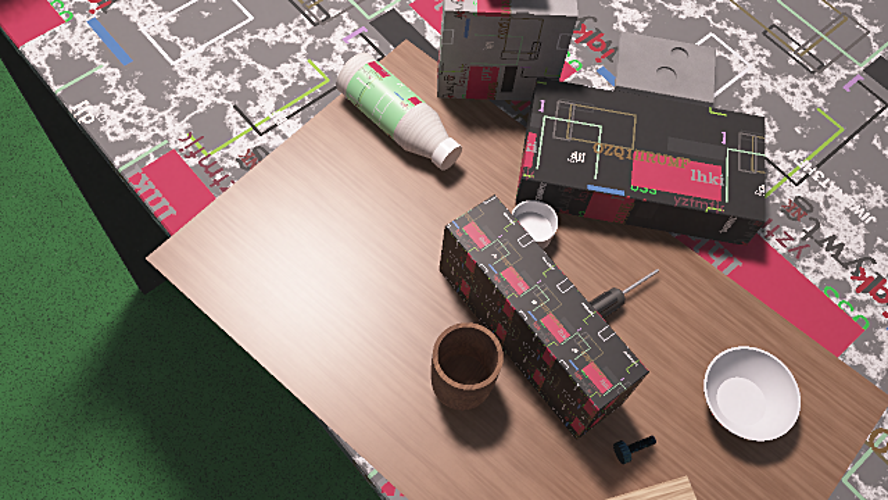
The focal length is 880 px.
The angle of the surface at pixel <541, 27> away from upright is 0 degrees.
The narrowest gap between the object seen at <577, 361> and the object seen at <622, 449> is 2.2 centimeters.
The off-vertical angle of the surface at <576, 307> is 90 degrees.
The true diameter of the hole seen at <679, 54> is 2.0 centimeters.
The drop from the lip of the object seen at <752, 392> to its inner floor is 2.6 centimeters.
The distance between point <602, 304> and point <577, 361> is 11.4 centimeters.
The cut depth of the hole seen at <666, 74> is 0.3 centimeters.
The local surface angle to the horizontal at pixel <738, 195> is 0 degrees.
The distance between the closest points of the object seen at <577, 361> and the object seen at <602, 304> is 2.1 centimeters.
